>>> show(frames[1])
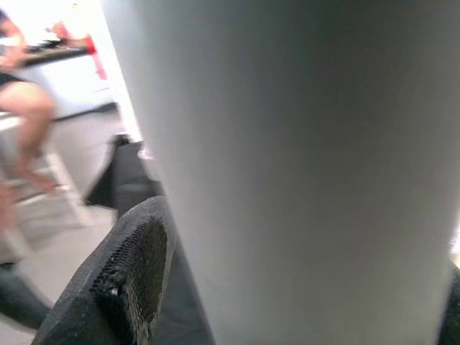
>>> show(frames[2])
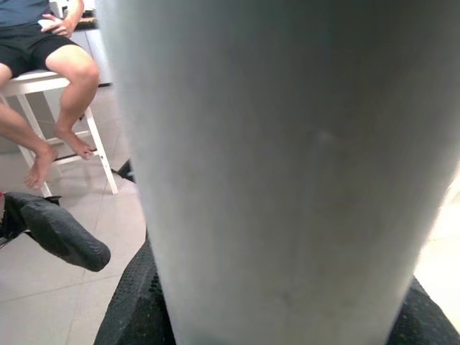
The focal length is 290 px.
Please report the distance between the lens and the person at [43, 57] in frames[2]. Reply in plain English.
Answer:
It's 106.3 centimeters away.
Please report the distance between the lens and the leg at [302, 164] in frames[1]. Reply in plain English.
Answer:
Estimated at 4.7 centimeters.
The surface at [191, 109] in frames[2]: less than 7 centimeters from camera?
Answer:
yes
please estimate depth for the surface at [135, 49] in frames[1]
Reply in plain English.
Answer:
Estimated at 4.8 centimeters.
